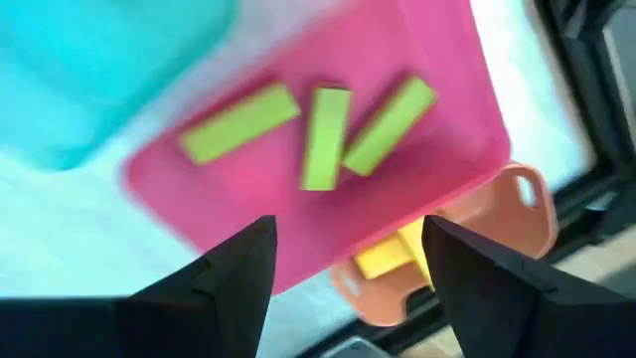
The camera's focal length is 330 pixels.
1. Operator question: how far should I jog the arm left/right and up/down to center on the pink bin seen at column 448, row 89?
The move is 7.7 centimetres right and 3.6 centimetres up.
2. How far must you still advance to be level with the pink bin?
It's 12.4 centimetres.
